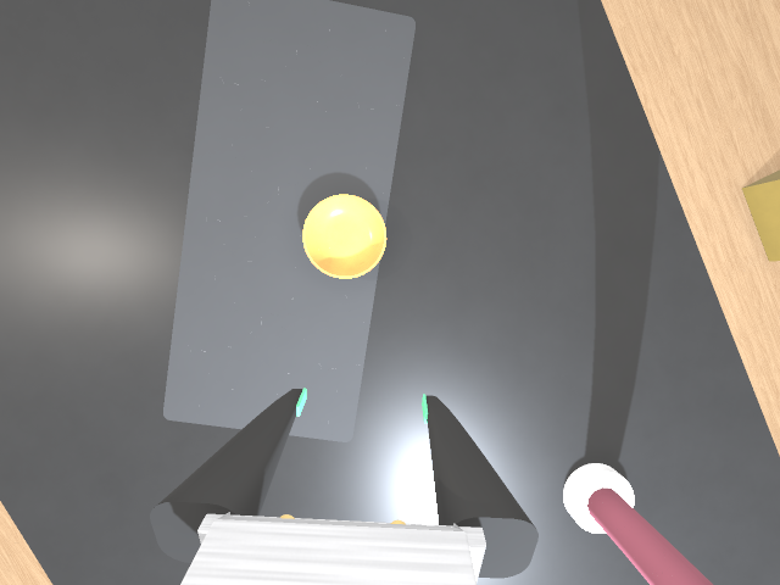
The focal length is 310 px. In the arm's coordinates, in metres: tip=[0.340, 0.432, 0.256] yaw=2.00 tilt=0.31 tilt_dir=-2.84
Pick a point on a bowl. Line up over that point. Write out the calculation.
Bowl: at (344, 237)
Going straight down, the gripper lands at: (370, 324)
Error right in the picture ~ -0.041 m
Error up in the picture ~ 0.113 m
Picture right, in the arm's axes = (cos(yaw), sin(yaw)) = (cos(2.00), sin(2.00)) = (-0.416, 0.909)
Picture up, in the arm's axes = (-sin(yaw), cos(yaw)) = (-0.909, -0.416)
Move = error right * picture right + error up * picture up = -0.041 * (-0.416, 0.909) + 0.113 * (-0.909, -0.416) = (-0.086, -0.084) m
Goal = tip + move = (0.340, 0.432) + (-0.086, -0.084) = (0.254, 0.348) m
Distance to move = sqrt((-0.086)**2 + (-0.084)**2) = 0.120 m
Lined up before moving (within 0.02 m)? 0.120 >= 0.02, so no
